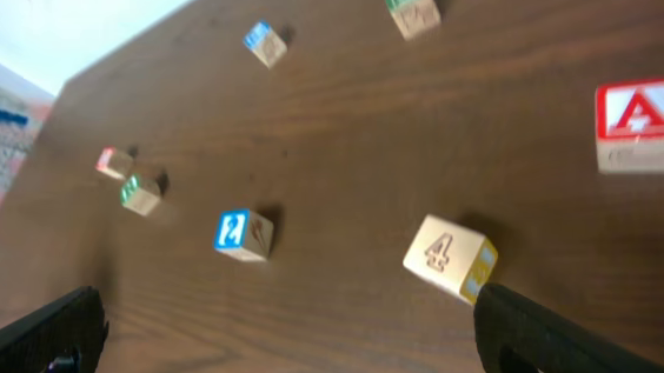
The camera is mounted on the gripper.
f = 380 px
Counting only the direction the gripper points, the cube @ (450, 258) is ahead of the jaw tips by 7.8 cm.
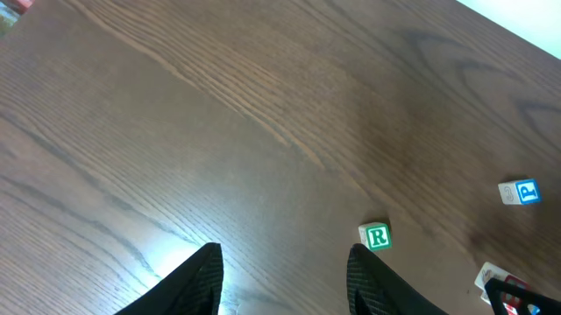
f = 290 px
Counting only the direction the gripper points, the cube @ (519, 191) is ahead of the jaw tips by 25.0 cm.
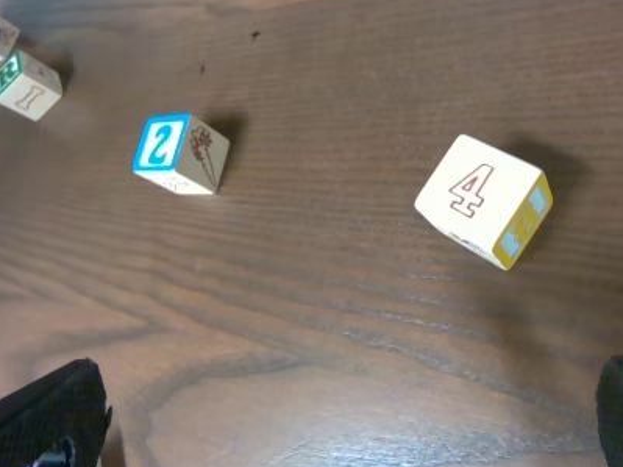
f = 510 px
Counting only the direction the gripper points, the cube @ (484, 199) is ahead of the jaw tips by 7.3 cm.
